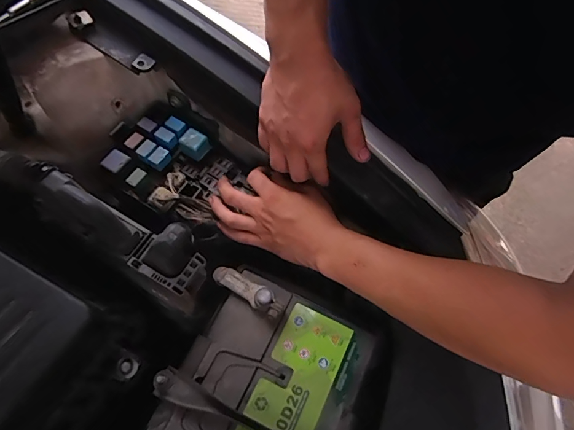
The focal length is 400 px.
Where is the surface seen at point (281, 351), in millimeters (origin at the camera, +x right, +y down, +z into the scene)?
(-6, 142, 413)

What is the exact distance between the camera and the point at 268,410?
1.276 feet

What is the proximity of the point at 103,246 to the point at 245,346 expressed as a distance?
0.17 metres

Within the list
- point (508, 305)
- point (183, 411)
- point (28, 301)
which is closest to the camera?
point (508, 305)

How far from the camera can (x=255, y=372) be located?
403 millimetres

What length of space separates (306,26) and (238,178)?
0.746ft

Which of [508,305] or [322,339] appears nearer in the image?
[508,305]

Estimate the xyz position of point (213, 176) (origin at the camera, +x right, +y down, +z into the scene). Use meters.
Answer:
(-0.095, -0.049, 0.511)

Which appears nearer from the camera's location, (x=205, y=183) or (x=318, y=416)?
(x=318, y=416)

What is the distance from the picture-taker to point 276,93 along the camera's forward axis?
1.263 feet

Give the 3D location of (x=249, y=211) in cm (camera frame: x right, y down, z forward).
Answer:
(-4.3, -0.4, 45.6)

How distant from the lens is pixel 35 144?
1.350 feet

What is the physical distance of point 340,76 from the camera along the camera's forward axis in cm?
36.4

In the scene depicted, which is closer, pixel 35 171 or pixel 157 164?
pixel 35 171

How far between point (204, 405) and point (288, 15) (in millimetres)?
366

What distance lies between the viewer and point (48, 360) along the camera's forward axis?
31.6 cm

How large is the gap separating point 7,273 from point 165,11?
311 mm

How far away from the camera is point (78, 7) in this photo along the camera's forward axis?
45.4 cm

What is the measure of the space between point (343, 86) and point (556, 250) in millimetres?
1201

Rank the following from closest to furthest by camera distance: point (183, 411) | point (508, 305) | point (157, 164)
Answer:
1. point (508, 305)
2. point (183, 411)
3. point (157, 164)

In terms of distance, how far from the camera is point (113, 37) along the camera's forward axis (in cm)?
46.5

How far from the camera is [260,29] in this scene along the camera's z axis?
70.59 inches

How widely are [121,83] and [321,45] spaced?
271 mm
